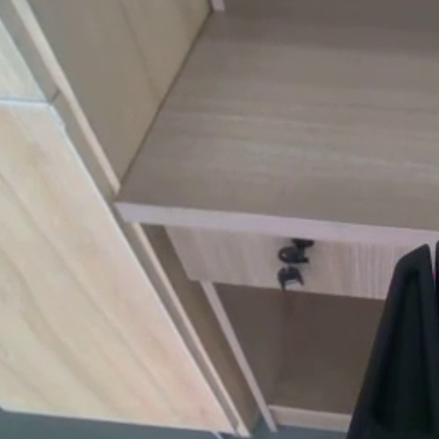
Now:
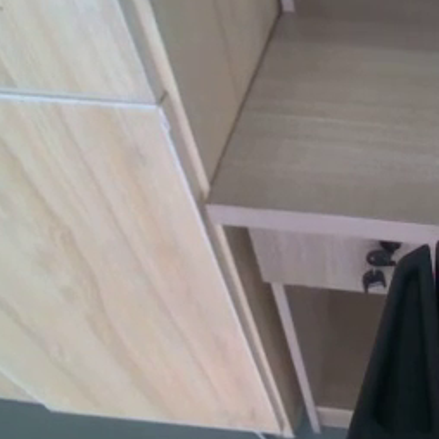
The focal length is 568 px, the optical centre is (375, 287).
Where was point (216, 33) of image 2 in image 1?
[124, 32]
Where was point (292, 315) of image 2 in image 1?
[227, 313]
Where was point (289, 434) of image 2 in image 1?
[245, 433]
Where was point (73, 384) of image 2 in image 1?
[22, 383]
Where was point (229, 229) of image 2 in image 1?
[146, 227]
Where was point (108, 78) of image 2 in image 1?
out of view
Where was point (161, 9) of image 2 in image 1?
[44, 8]
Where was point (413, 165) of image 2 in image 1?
[326, 162]
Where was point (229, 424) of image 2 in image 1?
[182, 423]
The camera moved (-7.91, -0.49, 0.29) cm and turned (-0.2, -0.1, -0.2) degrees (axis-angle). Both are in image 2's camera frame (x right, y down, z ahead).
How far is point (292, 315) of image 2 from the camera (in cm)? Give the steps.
Same point in image 1: (227, 313)
Lens distortion: small
Without the rotation = (227, 313) rotated by (0.2, 0.1, 0.2) degrees = (228, 310)
Parallax in x = 228 - 292 = -64 px
Pixels from centre = 228 - 375 = -147 px
Depth = (focal length * move right - pixels from centre * move ahead) / parallax = (568 * (-7.91) - (-147) * 0.29) / (-64) = (-4492.88 - (-42.63)) / (-64) = -4450.25 / (-64) = 69.5 cm
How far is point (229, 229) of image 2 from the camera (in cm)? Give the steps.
Same point in image 1: (146, 227)
Lens distortion: small
Without the rotation = (146, 227) rotated by (0.2, 0.1, 0.2) degrees = (147, 224)
Parallax in x = 147 - 229 = -82 px
Pixels from centre = 147 - 375 = -228 px
Depth = (focal length * move right - pixels from centre * move ahead) / parallax = (568 * (-7.91) - (-228) * 0.29) / (-82) = (-4492.88 - (-66.12)) / (-82) = -4426.76 / (-82) = 54.0 cm
